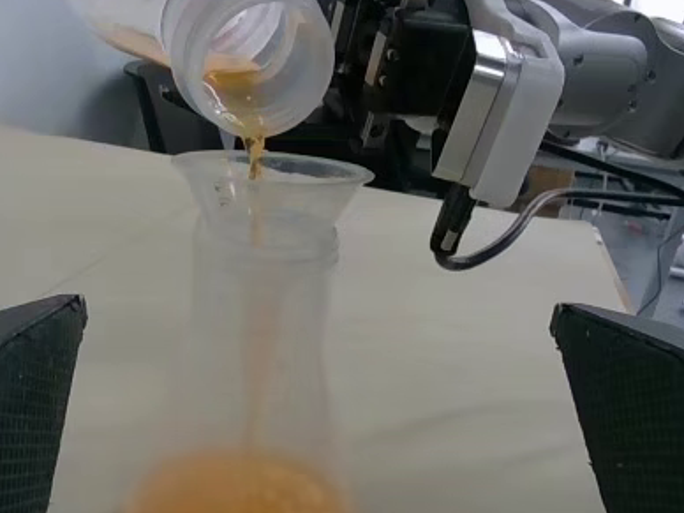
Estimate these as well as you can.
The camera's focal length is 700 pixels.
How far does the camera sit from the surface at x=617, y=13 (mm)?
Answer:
About 284 mm.
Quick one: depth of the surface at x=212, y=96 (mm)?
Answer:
I'd say 223 mm.
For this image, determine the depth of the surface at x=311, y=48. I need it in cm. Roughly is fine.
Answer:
22 cm or so.
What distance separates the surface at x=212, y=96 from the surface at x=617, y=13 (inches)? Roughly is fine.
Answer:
I'd say 7 in.
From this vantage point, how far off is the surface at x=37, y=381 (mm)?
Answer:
Depth: 78 mm.
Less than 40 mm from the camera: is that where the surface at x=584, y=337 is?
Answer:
no
